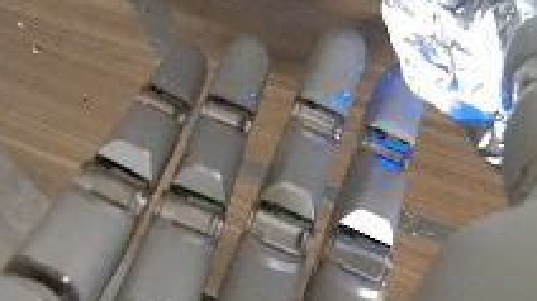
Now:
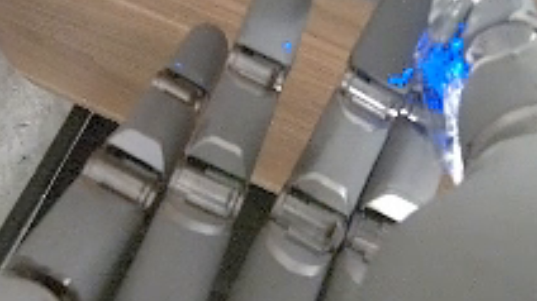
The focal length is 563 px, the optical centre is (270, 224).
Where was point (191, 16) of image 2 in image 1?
hidden
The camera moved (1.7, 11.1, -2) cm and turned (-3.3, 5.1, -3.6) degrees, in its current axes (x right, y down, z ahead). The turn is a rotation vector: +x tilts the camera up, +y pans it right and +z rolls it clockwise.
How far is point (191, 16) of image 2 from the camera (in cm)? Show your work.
Same point in image 1: hidden, so can't triangulate
Depth ≈ 37.6 cm
